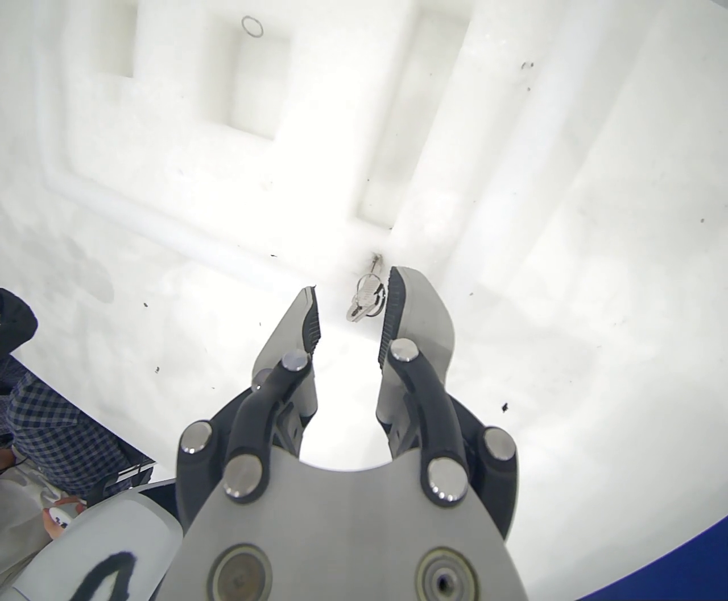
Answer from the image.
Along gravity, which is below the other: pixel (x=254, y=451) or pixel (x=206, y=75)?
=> Pixel (x=206, y=75).
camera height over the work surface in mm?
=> Approximately 166 mm.
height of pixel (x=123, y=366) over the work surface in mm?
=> Approximately 0 mm.
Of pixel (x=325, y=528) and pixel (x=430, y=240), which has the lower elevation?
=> Pixel (x=430, y=240).
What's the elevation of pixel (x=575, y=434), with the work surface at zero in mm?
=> Approximately 0 mm.
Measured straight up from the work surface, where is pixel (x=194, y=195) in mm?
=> Approximately 33 mm.
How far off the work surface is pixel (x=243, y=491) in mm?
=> Approximately 140 mm.
